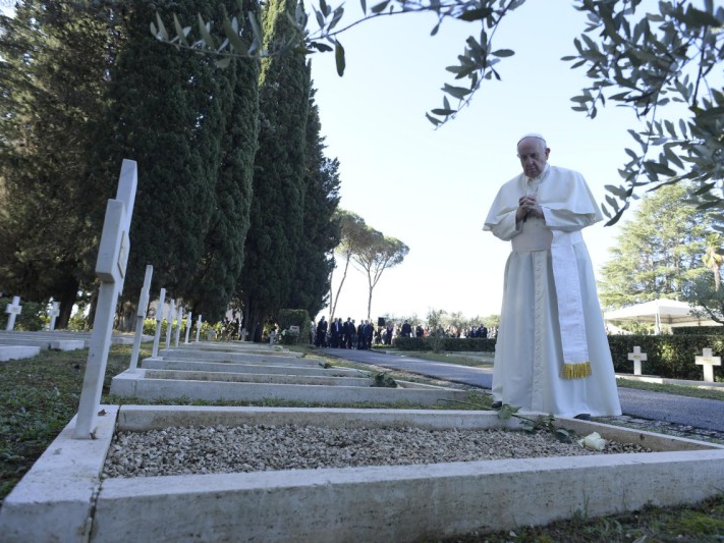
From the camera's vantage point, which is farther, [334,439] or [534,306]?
[534,306]

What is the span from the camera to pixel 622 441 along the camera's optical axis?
8.34ft

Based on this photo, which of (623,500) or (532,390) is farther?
(532,390)

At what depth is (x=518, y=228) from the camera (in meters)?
3.88

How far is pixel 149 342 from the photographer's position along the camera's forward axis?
38.7 feet

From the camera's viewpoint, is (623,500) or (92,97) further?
(92,97)

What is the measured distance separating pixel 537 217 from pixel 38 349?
6.56m

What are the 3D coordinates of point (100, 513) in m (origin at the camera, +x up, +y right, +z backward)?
(-0.53, -0.57, -1.08)

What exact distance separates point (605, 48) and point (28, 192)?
1826cm

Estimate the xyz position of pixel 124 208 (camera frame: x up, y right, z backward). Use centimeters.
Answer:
(25, -95, -196)

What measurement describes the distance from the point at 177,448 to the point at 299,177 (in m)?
19.4

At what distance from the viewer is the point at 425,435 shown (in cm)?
255

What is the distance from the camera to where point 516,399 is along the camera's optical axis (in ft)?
11.8

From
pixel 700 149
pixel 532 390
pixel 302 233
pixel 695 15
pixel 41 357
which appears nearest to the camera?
pixel 695 15

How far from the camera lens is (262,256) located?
64.0 feet

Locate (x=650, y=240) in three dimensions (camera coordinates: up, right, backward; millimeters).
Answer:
(2481, 23405, -38114)

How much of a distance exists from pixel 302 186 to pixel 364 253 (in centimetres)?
2143

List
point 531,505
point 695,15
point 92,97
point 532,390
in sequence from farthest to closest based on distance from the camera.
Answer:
point 92,97
point 532,390
point 531,505
point 695,15

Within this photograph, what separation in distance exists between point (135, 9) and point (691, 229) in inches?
1459

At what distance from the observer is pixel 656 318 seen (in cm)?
1903

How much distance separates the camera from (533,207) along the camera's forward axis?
3631 mm

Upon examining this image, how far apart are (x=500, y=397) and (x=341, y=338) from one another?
22545mm

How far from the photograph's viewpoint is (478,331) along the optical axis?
101 ft
